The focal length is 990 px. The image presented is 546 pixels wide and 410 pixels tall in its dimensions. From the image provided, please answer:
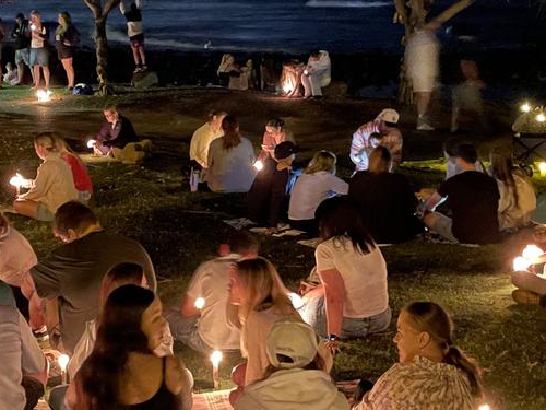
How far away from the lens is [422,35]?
20282mm

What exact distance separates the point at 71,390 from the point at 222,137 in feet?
27.3

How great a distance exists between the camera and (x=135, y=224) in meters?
11.8

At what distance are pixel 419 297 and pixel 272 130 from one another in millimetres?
3481

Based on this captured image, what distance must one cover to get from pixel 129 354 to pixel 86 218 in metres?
2.90

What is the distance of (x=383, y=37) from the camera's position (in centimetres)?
6858

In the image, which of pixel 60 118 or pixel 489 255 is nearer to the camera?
pixel 489 255

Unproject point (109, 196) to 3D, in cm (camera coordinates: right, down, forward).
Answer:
(-214, -12, 1295)

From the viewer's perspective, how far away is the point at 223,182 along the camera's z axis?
13.0 metres

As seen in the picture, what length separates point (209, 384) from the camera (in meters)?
7.17

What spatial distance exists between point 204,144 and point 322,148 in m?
4.24

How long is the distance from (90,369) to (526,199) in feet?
24.4

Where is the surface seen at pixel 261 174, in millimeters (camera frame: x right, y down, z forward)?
(-134, -357, 11479)

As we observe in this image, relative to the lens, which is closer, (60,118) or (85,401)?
(85,401)

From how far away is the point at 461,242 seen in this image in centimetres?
1071

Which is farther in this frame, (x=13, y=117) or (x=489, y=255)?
(x=13, y=117)

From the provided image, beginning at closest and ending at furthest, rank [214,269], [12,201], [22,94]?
[214,269]
[12,201]
[22,94]

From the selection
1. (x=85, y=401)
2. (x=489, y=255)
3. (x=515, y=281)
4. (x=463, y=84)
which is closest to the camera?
(x=85, y=401)

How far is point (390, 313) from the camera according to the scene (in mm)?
8052

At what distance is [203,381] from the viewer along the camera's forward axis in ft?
23.8

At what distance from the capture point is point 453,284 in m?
9.48

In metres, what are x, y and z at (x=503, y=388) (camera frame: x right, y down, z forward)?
(1.62, 1.28, 6.95)

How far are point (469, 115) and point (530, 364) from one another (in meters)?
13.5
